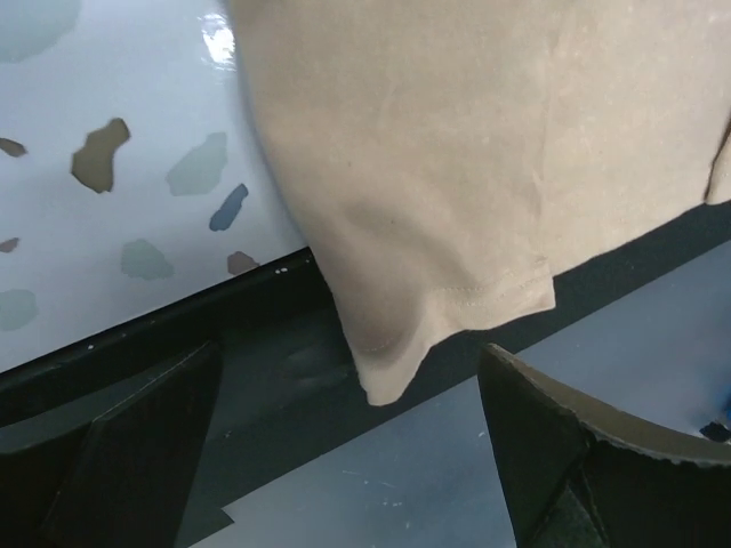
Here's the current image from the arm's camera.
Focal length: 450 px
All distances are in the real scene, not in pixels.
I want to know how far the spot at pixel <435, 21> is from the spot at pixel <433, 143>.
3.6 centimeters
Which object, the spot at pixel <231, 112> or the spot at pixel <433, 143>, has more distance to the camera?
the spot at pixel <433, 143>
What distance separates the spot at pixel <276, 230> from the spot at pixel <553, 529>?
10.5 centimeters
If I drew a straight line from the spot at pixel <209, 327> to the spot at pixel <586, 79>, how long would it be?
15.7 centimeters
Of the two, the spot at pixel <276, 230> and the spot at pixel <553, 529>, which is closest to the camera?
the spot at pixel <553, 529>
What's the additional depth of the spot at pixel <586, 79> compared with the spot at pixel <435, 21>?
3.6 centimeters
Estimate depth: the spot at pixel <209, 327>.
14.5 centimeters
